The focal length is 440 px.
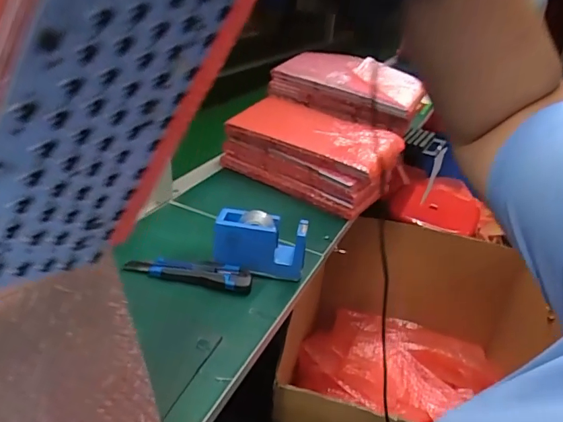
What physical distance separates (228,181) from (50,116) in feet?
2.251

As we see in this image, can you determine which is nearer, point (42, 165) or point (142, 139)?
point (42, 165)

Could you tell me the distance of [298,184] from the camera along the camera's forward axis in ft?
2.782

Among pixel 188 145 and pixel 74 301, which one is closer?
pixel 74 301

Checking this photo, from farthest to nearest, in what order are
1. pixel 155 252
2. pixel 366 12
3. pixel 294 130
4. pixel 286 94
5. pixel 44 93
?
pixel 286 94 → pixel 294 130 → pixel 155 252 → pixel 366 12 → pixel 44 93

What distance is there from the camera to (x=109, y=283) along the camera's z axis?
38.2cm

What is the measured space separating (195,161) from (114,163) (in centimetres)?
67.6

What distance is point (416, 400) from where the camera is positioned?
42.03 inches

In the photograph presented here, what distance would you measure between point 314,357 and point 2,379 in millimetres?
905

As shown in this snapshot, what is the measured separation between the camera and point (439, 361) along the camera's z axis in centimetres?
114.4

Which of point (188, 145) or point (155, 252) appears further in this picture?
point (188, 145)

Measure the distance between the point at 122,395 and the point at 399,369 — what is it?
2.935 ft

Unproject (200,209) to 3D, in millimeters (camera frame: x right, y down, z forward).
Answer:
(-143, -3, 790)

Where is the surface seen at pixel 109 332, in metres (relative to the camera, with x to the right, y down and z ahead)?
(-0.144, 0.102, 0.377)

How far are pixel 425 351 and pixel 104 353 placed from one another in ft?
3.194

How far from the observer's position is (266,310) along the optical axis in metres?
0.599

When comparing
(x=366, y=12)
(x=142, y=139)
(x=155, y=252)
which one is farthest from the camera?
(x=155, y=252)

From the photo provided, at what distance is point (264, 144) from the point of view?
2.868 ft

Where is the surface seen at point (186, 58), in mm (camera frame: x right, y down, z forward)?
(-59, -95, 280)

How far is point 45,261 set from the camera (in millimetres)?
303

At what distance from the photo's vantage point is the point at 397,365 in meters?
1.121

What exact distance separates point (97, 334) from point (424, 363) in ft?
3.203

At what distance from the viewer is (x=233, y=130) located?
2.956 feet
